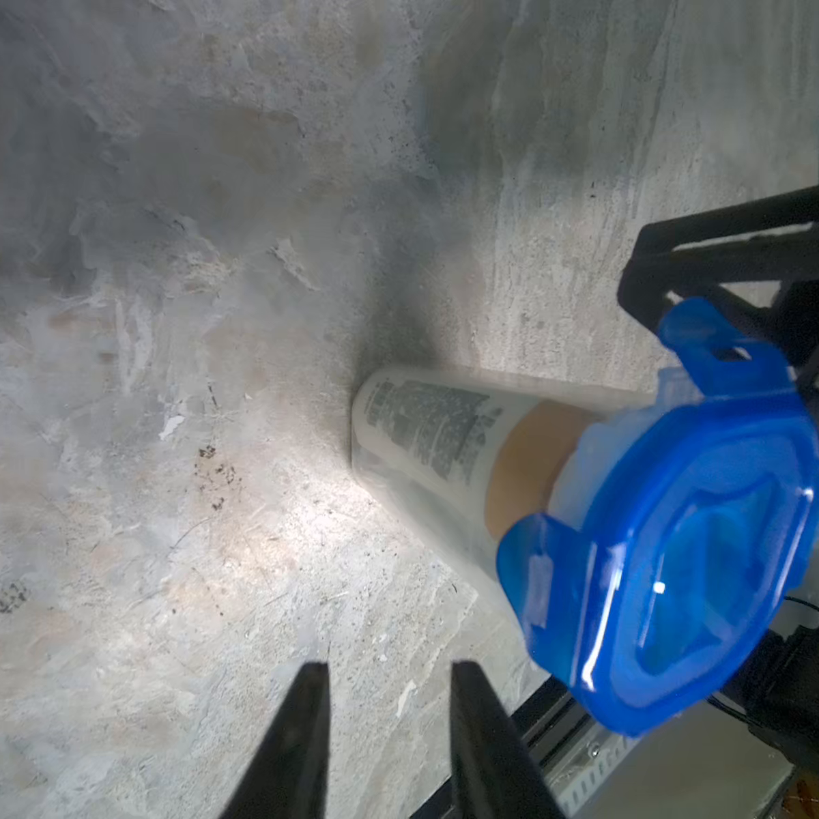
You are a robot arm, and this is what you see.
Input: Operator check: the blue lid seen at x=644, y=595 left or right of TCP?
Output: right
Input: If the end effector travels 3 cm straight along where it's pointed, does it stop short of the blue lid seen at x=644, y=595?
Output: no
